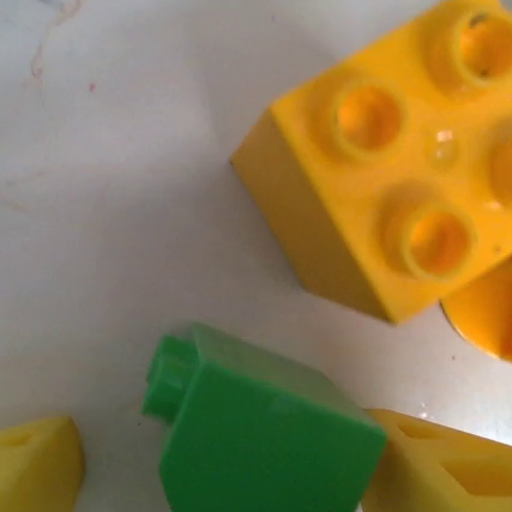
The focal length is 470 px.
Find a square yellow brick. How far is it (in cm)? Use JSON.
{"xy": [407, 152], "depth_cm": 5.7}
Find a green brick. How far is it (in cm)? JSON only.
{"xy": [257, 458], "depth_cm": 6.2}
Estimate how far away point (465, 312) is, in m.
0.095
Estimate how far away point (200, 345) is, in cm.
7.2
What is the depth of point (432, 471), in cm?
6.6
